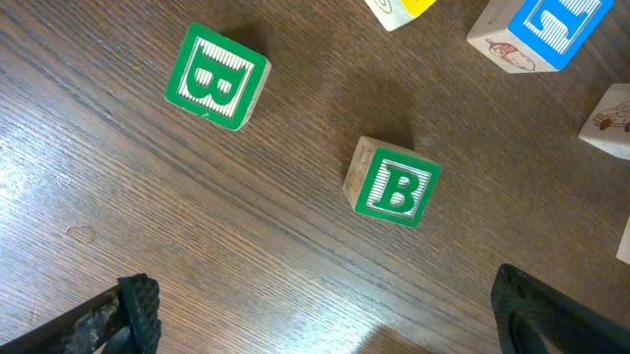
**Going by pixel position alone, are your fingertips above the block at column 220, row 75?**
No.

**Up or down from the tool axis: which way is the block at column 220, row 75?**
Up.

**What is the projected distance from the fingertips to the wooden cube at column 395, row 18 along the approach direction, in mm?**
Approx. 74 millimeters.

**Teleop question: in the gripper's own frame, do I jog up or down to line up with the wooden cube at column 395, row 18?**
Up.

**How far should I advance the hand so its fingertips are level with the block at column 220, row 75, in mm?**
Approx. 51 millimeters.

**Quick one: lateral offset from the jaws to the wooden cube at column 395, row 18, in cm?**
Right: 3.3 centimeters.

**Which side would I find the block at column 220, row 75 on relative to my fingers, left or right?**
Left.

